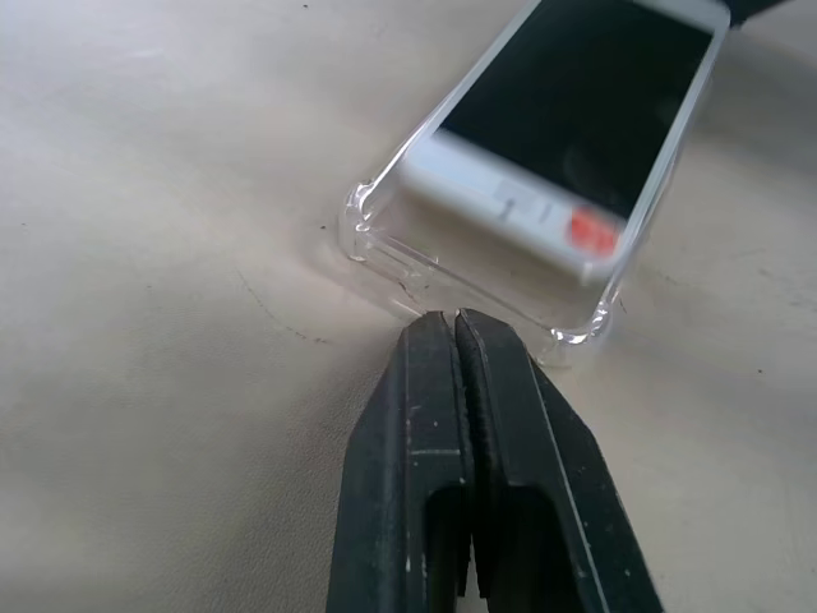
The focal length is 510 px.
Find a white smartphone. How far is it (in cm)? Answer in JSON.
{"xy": [552, 146], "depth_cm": 11.5}
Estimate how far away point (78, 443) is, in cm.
8.6
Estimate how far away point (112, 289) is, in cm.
10.0
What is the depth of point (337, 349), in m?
0.10
